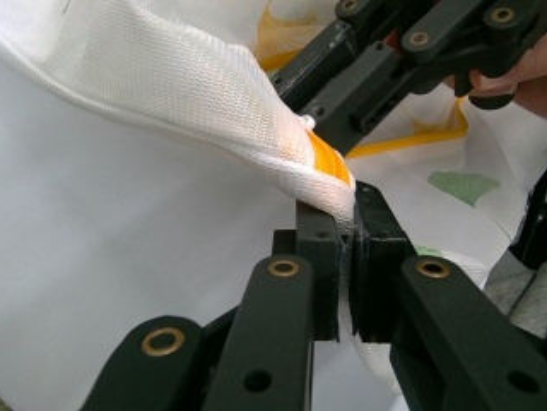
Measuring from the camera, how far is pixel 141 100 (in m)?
0.086

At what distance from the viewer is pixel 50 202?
15.6 cm

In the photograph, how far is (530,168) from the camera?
0.799ft

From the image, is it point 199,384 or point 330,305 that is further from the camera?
point 330,305

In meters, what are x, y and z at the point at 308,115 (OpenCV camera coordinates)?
(0.011, -0.028, 0.116)

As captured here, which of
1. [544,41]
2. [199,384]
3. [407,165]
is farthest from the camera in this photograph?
[407,165]

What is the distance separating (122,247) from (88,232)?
0.58 inches

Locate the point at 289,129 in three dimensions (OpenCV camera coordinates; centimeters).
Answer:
(0.4, -1.7, 8.5)

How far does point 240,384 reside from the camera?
0.046 m

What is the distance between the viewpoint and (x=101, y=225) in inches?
6.21

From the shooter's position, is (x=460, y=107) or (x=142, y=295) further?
(x=460, y=107)

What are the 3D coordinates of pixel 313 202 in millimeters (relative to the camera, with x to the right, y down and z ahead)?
(10, -1, 90)

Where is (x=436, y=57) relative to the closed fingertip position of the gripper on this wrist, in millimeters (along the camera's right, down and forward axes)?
(33, -48, 0)

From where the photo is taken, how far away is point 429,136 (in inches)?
9.04

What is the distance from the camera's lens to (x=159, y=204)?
16.8cm

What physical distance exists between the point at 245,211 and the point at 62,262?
0.251ft

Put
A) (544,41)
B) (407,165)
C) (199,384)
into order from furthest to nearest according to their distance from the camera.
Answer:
(407,165) > (544,41) > (199,384)

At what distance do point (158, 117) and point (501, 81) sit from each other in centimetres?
12.6

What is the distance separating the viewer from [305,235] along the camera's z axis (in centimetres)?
8.0

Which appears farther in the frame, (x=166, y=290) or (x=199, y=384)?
(x=166, y=290)

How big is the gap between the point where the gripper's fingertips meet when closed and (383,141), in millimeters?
127

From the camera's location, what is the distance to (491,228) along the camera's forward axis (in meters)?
0.216

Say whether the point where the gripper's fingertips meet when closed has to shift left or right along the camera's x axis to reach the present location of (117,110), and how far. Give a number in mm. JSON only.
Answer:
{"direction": "left", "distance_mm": 55}

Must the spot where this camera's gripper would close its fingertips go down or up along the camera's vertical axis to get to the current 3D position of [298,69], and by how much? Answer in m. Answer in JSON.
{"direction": "up", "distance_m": 0.048}

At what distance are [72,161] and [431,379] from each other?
162mm

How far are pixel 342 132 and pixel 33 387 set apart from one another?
0.132m

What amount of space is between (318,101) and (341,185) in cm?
3.8
